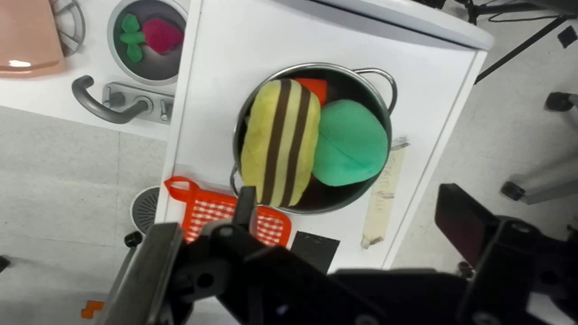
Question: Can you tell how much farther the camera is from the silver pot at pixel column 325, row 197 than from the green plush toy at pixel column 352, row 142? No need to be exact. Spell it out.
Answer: Four centimetres

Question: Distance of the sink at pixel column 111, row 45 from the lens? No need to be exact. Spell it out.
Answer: Sixty-two centimetres

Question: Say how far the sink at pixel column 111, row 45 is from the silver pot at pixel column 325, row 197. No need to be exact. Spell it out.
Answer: Fifty-five centimetres

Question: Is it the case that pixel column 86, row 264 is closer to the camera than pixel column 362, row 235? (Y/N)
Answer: N

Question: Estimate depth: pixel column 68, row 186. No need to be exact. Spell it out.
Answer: One hundred twenty centimetres

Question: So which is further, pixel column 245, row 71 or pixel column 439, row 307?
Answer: Pixel column 245, row 71

